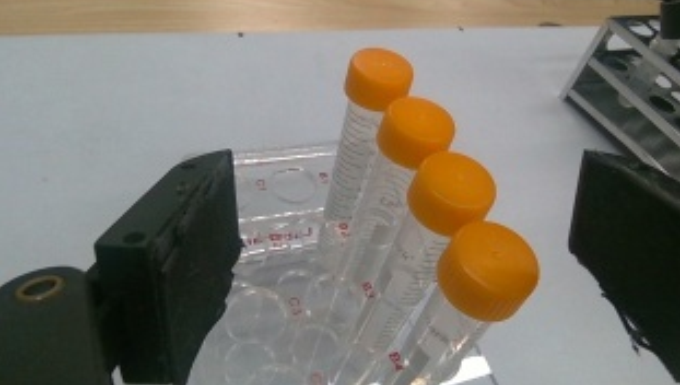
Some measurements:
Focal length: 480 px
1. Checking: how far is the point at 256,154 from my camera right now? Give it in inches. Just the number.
7.2
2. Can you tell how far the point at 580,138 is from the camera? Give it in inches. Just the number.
13.7
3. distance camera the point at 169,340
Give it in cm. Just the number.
7.0
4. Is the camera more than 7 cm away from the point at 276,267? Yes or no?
Yes
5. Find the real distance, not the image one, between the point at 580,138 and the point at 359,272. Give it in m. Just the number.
0.265
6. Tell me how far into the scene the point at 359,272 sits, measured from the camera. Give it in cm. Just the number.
15.8
